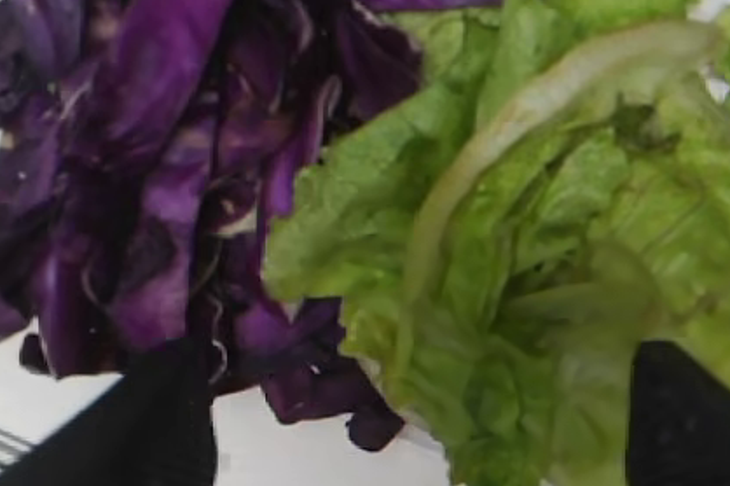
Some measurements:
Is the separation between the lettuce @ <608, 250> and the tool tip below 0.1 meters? yes
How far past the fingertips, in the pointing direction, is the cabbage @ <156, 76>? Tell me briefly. To be level with the cabbage @ <156, 76>, the gripper must still advance 7.0 centimeters.
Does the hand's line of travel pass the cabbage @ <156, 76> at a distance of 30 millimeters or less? no
